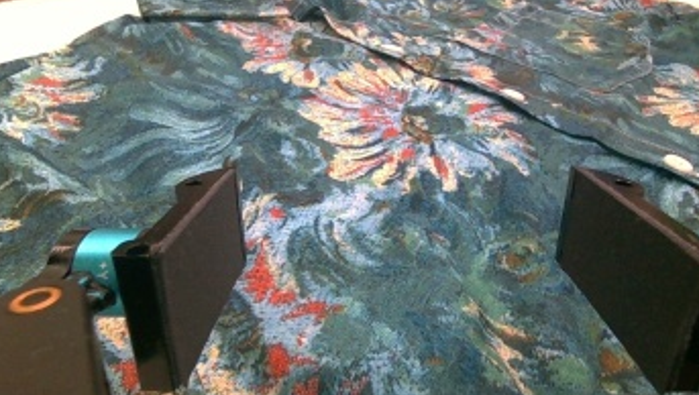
1. Along the viewing direction, how far away is the shirt at pixel <390, 129>, in metres?
0.218 metres
2. What distance separates point <200, 204> from the camera, in metres?
0.089 metres
3. Estimate how far from the lens point <64, 306> is. Use metres.
0.063 metres
4. how much deeper in the frame is point <536, 389> than point <182, 306>
Use metres.
0.042 metres
5. How far into the scene is point <488, 174>, counting from the camera, in metres?
0.194 metres
